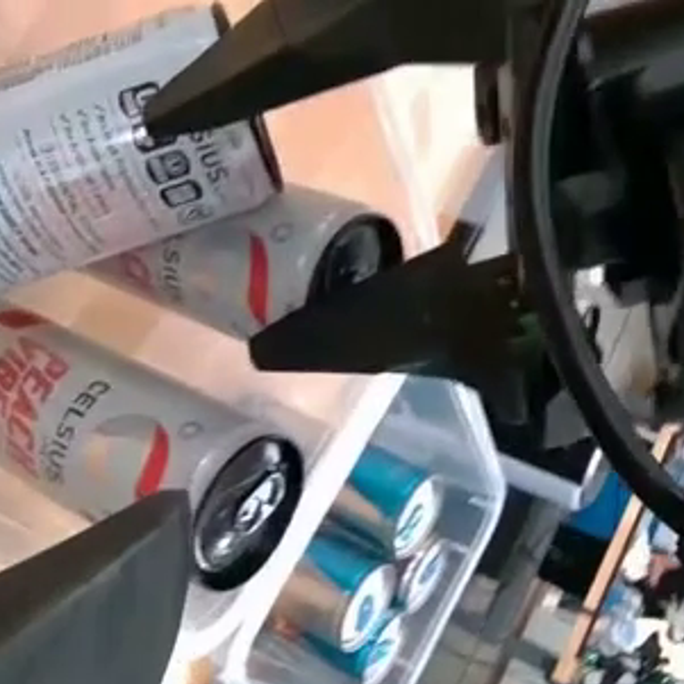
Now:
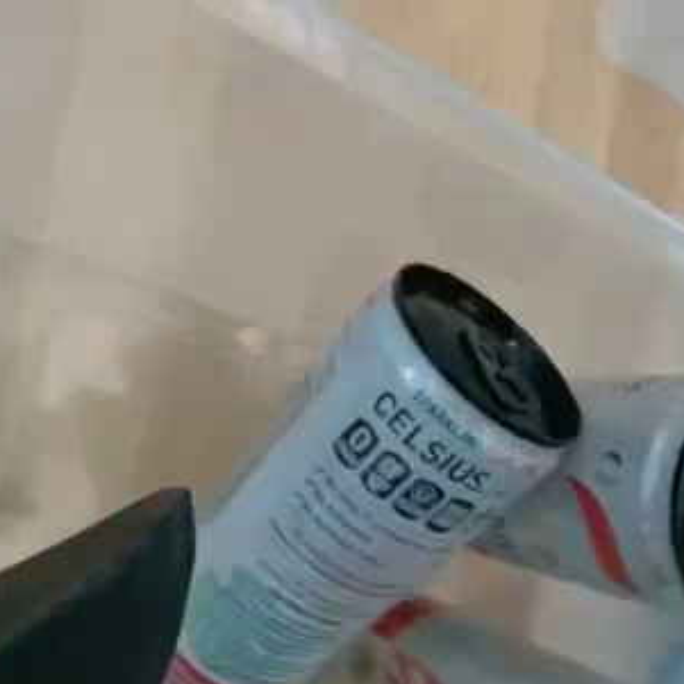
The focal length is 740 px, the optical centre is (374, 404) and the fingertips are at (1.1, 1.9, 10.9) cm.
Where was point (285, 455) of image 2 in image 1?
[64, 81]
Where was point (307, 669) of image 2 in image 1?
out of view
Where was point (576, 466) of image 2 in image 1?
[258, 223]
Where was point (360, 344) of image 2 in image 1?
[176, 31]
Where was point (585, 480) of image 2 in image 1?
[261, 234]
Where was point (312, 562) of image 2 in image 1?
[49, 181]
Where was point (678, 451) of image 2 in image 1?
[331, 234]
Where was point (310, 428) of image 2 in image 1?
[102, 71]
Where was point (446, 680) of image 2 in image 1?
[69, 362]
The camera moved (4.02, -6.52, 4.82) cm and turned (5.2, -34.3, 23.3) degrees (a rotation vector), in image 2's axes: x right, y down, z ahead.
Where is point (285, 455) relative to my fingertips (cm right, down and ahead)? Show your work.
Match in image 1: (64, 81)
Lens distortion: small
Without the rotation = (64, 81) rotated by (-5.2, 34.3, -23.3) degrees = (439, 230)
Disparity in y = 230 - 455 = -225 px
Pixels from centre = 230 - 404 = -174 px
Depth = (focal length * move down - pixels from centre * move ahead) / disparity = (740 * (-6.52) - (-174) * 4.82) / (-225) = (-4824.8 - (-838.68)) / (-225) = -3986.12 / (-225) = 17.7 cm
Right of the camera = (x - centre x) * depth / focal length = (285 - 374) * 17.7 / 740 = -2.1 cm
Down from the camera = (y - centre y) * depth / focal length = (455 - 404) * 17.7 / 740 = 1.2 cm
From the fingertips = (right, down, depth) - fingertips = (-2.1, 1.2, 17.7) - (1.1, 1.9, 10.9) = (-3.2, -0.7, 6.8) cm
If I closed now, would that point be between the fingertips? no
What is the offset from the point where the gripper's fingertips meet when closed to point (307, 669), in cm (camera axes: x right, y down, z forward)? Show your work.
Match in image 1: out of view, so can't triangulate
Depth ≈ 20.2 cm
Right of the camera = (x - centre x) * depth / focal length = (307 - 374) * 20.2 / 740 = -1.8 cm
Down from the camera = (y - centre y) * depth / focal length = (669 - 404) * 20.2 / 740 = 7.2 cm
From the fingertips = (right, down, depth) - fingertips = (-1.8, 7.2, 20.2) - (1.1, 1.9, 10.9) = (-2.9, 5.3, 9.3) cm
If I closed now, would that point be between the fingertips? no
